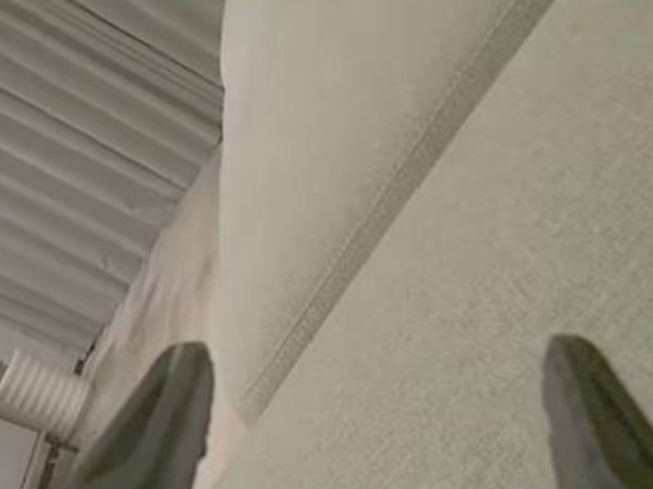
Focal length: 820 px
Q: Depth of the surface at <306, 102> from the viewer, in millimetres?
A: Looks like 749 millimetres.
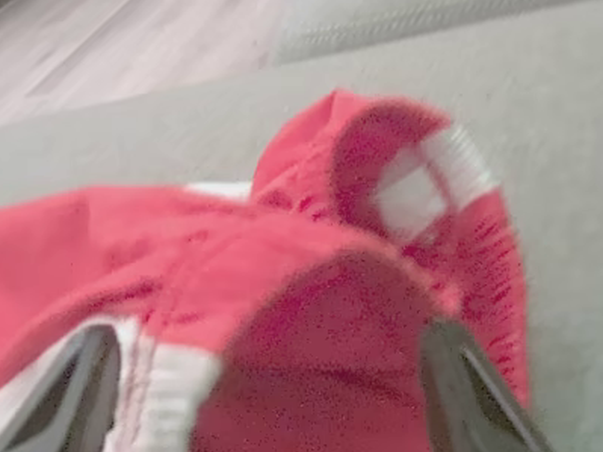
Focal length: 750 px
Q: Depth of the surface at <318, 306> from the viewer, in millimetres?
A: Looks like 147 millimetres.
